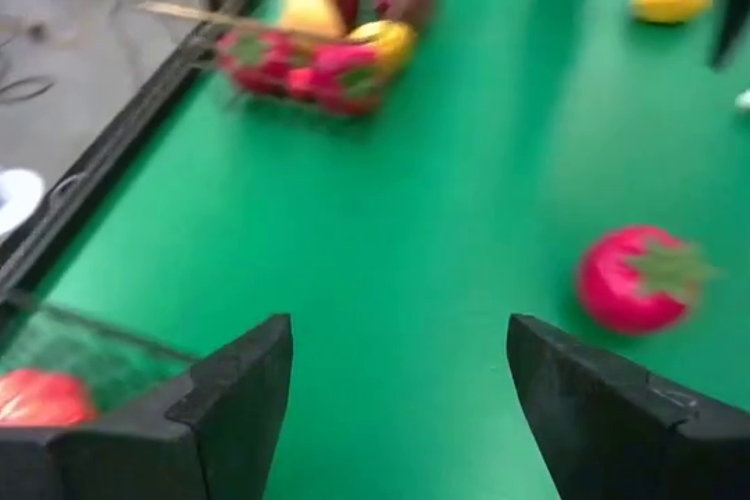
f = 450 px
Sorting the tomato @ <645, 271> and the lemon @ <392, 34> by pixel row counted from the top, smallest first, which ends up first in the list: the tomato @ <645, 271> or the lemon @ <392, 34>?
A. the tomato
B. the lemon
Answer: B
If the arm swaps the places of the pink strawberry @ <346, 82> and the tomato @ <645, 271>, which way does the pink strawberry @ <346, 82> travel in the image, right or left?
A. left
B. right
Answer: B
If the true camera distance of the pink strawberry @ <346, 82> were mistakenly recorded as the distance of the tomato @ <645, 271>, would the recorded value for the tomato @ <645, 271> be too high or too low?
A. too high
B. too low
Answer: A
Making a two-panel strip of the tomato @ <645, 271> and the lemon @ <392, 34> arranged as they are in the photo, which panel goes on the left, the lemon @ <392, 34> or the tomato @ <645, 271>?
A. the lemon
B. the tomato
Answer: A
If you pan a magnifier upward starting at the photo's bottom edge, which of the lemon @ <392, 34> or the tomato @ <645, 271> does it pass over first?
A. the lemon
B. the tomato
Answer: B
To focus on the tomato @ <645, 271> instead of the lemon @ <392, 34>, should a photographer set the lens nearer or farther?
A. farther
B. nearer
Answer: B
